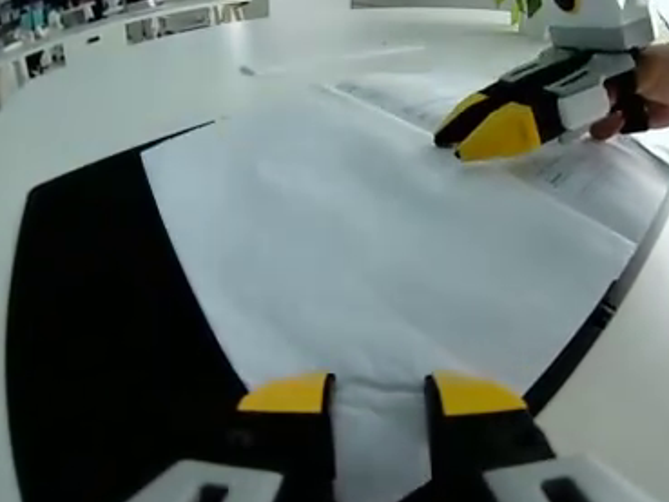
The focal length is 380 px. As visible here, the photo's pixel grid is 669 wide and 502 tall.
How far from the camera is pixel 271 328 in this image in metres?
0.152

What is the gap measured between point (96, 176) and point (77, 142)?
10.6 cm

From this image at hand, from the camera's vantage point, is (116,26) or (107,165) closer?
(107,165)

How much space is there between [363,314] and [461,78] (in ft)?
1.123

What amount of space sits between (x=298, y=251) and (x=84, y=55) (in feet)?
7.480

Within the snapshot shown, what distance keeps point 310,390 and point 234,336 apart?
53mm

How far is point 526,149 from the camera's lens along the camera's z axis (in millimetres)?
196

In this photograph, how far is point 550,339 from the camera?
133 mm

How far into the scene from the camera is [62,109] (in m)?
0.408

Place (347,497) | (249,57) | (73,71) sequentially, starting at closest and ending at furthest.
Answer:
(347,497)
(249,57)
(73,71)

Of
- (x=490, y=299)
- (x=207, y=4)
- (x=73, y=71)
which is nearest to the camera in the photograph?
(x=490, y=299)

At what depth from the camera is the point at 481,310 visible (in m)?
0.148

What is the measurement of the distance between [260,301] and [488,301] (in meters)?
0.097

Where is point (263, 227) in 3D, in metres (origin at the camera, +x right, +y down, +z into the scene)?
(-0.037, -0.012, 0.199)

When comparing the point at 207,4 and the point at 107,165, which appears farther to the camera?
the point at 207,4

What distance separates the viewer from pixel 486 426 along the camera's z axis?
0.078m

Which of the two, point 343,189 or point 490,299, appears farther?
point 343,189

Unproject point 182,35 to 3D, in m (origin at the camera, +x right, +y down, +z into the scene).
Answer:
(-0.388, -0.503, 0.769)

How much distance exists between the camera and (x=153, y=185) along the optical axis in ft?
0.788

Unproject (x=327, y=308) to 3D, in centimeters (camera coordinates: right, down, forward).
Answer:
(-0.3, 2.4, 15.7)

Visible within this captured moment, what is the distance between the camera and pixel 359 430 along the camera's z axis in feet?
0.384

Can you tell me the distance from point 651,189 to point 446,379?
0.700 feet

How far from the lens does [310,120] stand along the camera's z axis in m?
0.291
